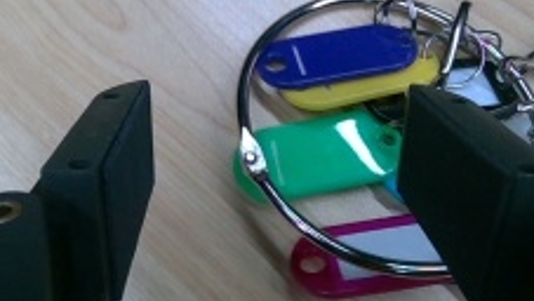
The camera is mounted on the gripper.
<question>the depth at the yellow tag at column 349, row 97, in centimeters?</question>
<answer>Maybe 14.3 cm.</answer>
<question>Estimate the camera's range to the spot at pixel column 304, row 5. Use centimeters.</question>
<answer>Approximately 15.7 cm.</answer>
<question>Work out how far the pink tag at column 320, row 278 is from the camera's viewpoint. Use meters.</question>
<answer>0.133 m from the camera.</answer>
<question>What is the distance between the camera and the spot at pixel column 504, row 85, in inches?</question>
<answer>About 5.9 in.</answer>
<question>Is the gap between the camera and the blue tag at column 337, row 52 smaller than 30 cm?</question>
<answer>Yep</answer>
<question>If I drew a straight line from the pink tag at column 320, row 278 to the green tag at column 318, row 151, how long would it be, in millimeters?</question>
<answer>Roughly 34 mm.</answer>
